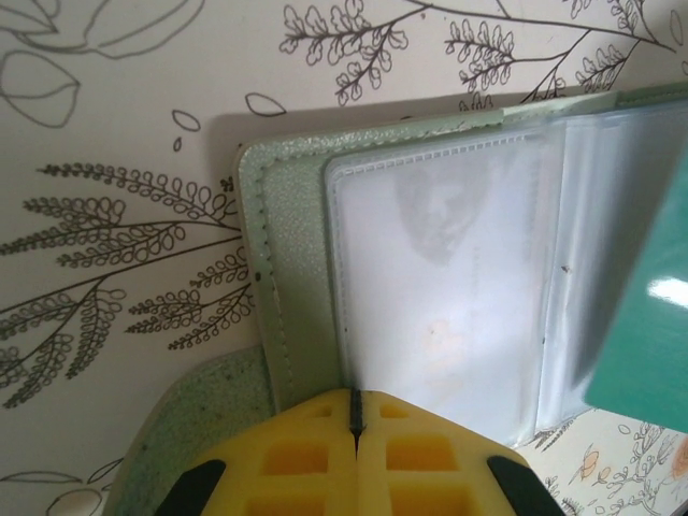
The depth of the spot at pixel (x=110, y=162) is 6.3cm.
Of the spot at pixel (x=391, y=314) and the spot at pixel (x=124, y=259), the lower depth value goes to the spot at pixel (x=124, y=259).
The camera's distance to the spot at pixel (x=263, y=75) comes out to 6.9cm.
The camera sees the spot at pixel (x=536, y=396) at a depth of 12.8cm.
The camera is separated from the spot at pixel (x=69, y=395) by 7.1cm.
